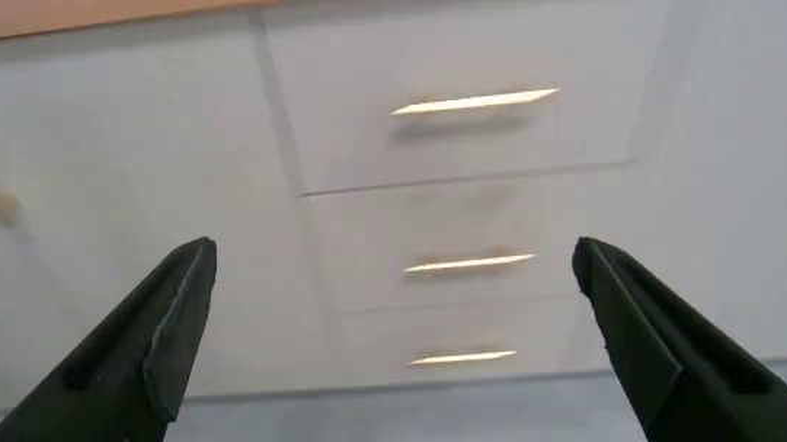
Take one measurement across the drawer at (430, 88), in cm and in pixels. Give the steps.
Real span ≈ 36.6 cm
Edges: (283, 100), (647, 72)
Span in pixels = √((647 − 283)² + (100 − 72)²) = 365 px
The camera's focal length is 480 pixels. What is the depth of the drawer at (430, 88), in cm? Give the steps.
Depth = focal length × real span ÷ span in pixels = 480 × 36.6 ÷ 365 = 48.1 cm
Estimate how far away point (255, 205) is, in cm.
57.8
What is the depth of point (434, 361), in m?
0.808
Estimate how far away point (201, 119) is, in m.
0.499
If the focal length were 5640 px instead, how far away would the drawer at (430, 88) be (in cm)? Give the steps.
Depth = focal length × real span ÷ span in pixels = 5640 × 36.6 ÷ 365 = 565.5 cm
